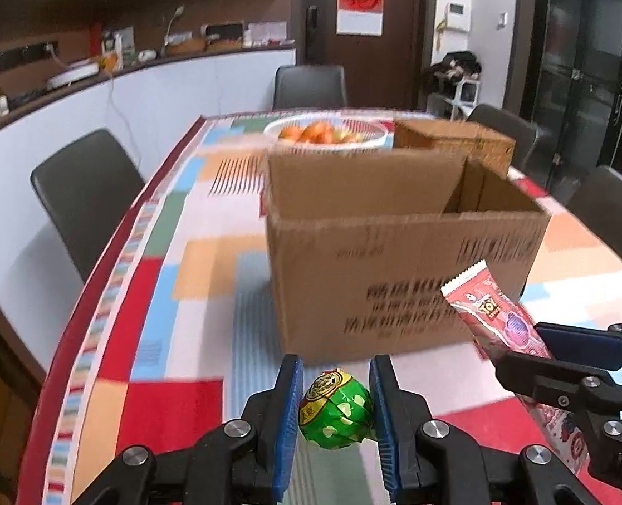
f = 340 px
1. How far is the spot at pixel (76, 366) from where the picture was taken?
28.9 centimeters
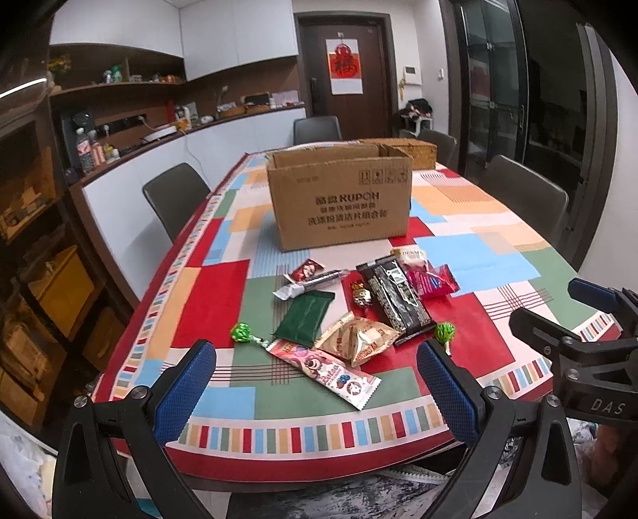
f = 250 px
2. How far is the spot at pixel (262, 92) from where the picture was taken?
185.2 centimeters
